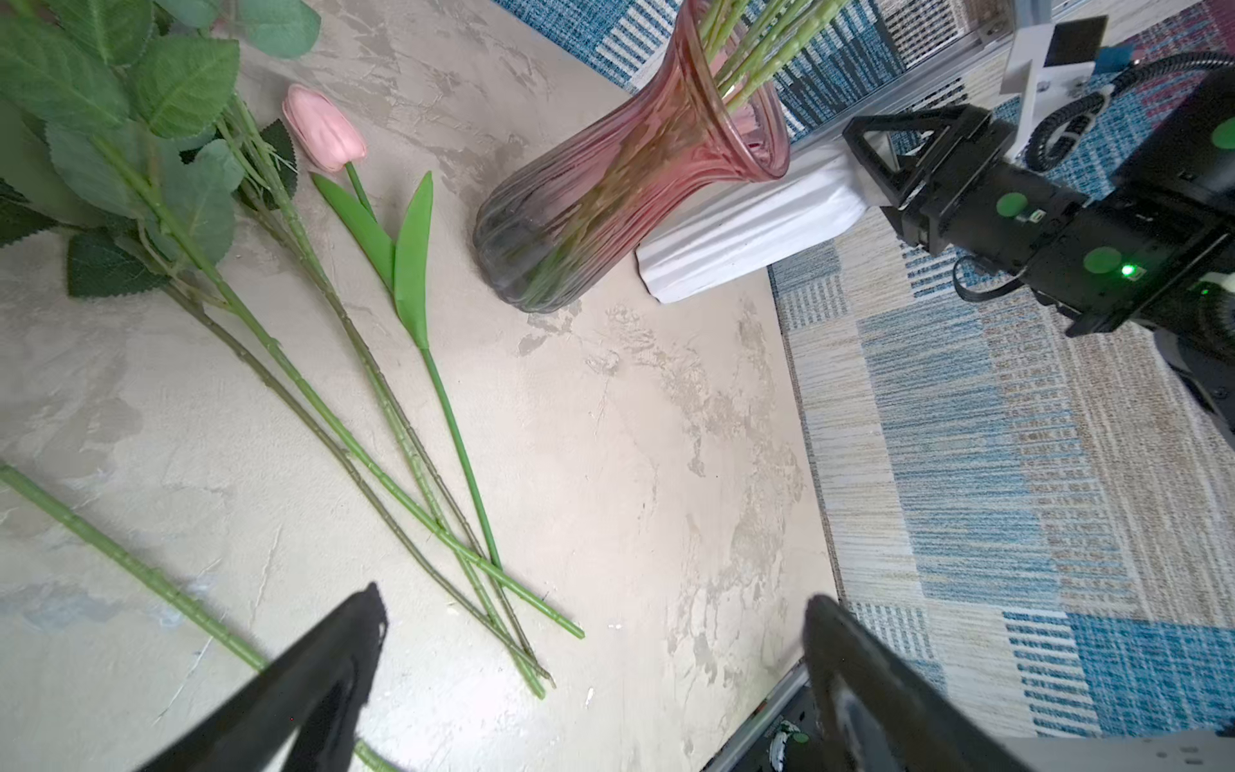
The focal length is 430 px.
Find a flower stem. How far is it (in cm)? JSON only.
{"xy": [164, 588], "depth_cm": 19.4}
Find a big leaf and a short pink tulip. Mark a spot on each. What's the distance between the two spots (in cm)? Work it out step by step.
Big leaf: at (182, 78), depth ≈ 18.9 cm
Short pink tulip: at (328, 135), depth ≈ 26.1 cm
Offset in the image plane ≈ 2.4 cm
Depth offset = 26.1 - 18.9 = 7.2 cm
Distance = √(offset in the image plane² + depth offset²) = √(2.4² + 7.2²) = 7.6 cm
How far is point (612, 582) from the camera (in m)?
0.369
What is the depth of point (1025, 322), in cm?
54.9
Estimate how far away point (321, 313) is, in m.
0.264
